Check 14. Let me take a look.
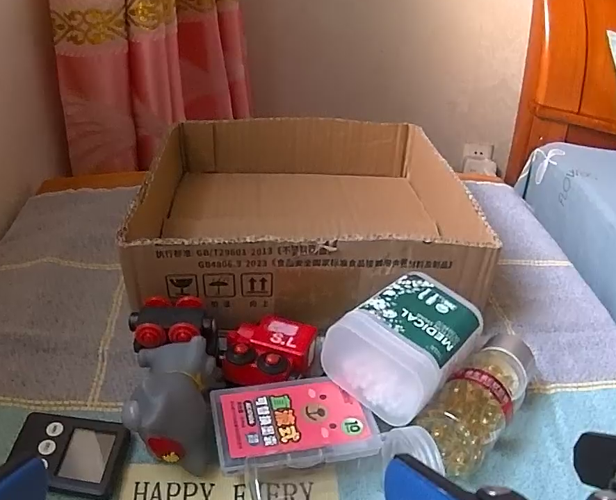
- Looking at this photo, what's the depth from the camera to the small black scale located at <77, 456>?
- 0.257 m
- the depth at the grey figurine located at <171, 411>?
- 0.243 m
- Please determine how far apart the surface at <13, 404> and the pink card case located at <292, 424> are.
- 0.186 m
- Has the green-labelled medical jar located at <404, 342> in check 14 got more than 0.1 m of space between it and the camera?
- yes
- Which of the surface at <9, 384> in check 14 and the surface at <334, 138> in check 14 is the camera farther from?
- the surface at <334, 138> in check 14
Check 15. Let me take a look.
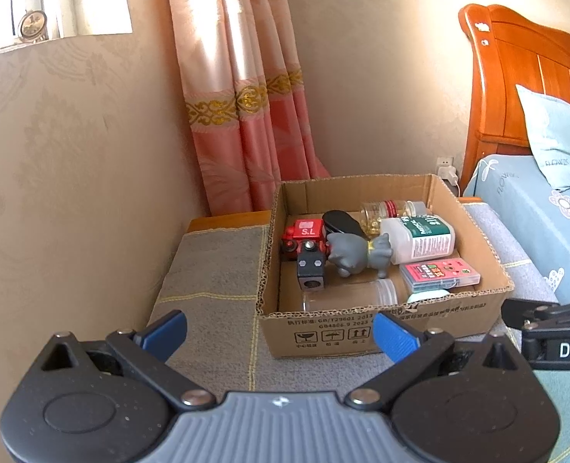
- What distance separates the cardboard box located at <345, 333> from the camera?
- 0.244 m
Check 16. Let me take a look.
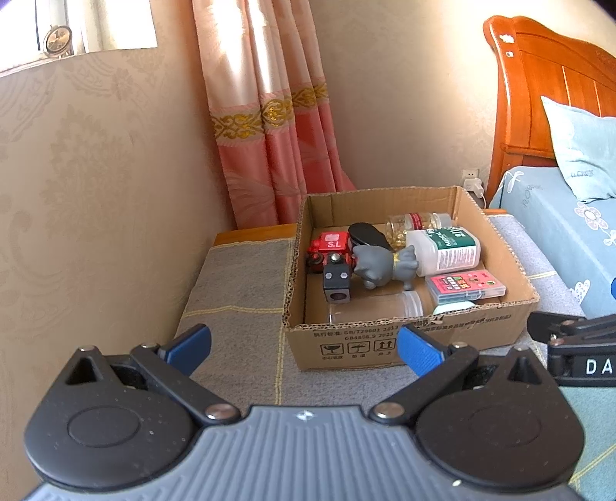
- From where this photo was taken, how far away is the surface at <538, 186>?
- 0.724 m
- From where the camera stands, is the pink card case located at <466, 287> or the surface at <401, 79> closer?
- the pink card case located at <466, 287>
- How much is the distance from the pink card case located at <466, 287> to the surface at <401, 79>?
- 0.943 m
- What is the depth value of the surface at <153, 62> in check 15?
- 0.392 m
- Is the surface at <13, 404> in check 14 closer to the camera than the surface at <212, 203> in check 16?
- yes
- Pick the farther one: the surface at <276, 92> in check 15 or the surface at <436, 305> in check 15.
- the surface at <276, 92> in check 15
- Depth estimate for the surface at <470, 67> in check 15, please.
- 0.856 m
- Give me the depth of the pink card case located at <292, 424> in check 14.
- 0.271 m
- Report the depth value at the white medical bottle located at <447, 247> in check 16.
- 0.309 m
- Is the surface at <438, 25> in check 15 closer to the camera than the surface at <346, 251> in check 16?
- no
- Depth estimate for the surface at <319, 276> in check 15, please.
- 0.288 m
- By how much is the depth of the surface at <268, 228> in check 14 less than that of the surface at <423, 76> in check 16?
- 0.404 m
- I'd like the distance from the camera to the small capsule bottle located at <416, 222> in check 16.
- 0.368 m
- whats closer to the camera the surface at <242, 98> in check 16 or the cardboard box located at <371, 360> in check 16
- the cardboard box located at <371, 360> in check 16
